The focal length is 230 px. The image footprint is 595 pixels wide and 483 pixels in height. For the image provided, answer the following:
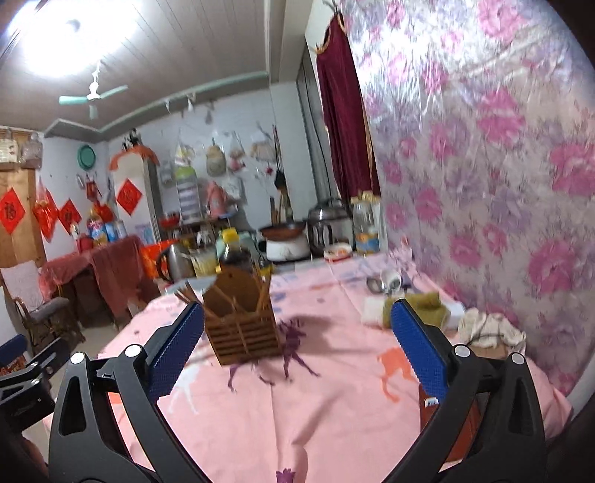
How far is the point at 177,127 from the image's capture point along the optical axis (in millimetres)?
2383

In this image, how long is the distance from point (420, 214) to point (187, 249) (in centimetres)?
114.0

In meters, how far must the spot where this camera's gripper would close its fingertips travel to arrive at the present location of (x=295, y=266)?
0.909

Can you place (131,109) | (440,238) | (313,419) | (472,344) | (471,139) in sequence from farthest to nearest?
(131,109)
(440,238)
(471,139)
(472,344)
(313,419)

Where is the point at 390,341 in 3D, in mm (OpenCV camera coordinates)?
(186, 208, 398)

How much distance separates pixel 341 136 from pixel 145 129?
2715 mm

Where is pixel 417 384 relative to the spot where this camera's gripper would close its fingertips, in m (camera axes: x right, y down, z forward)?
(0.192, 0.200, 0.146)

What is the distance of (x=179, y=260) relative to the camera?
3.660 ft

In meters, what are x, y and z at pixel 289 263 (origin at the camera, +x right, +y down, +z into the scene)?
(-0.039, 0.120, 1.087)

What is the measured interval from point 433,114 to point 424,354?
1.898 ft

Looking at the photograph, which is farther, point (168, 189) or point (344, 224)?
point (168, 189)

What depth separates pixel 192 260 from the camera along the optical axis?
1.126m

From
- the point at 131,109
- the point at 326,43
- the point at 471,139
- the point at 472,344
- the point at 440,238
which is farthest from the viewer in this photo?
the point at 131,109

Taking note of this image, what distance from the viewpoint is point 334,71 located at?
102.2 centimetres

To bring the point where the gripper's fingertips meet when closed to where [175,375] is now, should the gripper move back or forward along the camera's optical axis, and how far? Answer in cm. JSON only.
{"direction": "back", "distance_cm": 5.7}

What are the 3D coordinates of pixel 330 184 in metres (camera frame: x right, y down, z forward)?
(0.348, -0.562, 2.344)

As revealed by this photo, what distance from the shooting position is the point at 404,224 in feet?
2.453

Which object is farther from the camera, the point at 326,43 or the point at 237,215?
the point at 237,215

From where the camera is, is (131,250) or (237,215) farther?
(237,215)

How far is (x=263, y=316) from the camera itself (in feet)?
1.381

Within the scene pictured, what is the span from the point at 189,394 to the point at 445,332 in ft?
1.717

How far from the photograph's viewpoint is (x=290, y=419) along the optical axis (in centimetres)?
26.8

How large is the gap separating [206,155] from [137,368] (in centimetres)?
284.3

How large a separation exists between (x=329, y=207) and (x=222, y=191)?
5.000ft

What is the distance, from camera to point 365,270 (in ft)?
2.601

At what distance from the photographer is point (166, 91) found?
1.807m

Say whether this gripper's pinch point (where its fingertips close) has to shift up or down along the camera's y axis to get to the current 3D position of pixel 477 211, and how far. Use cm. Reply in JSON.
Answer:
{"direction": "up", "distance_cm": 9.4}
